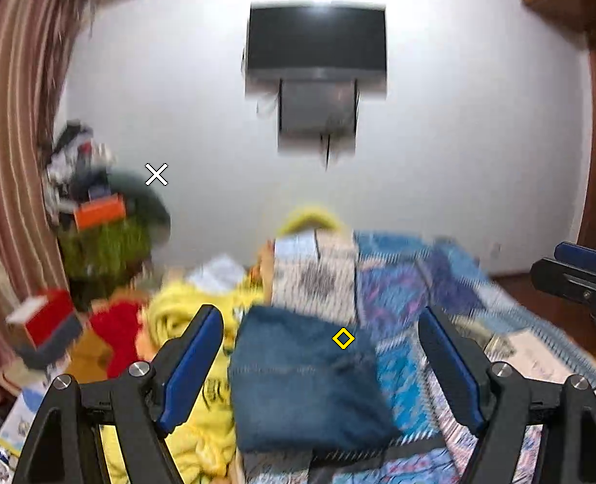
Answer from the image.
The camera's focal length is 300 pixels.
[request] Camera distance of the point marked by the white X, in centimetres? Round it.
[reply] 158 cm
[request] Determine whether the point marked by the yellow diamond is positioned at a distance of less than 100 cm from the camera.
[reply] Yep
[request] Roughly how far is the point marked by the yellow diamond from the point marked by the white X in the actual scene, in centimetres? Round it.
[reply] 153 cm
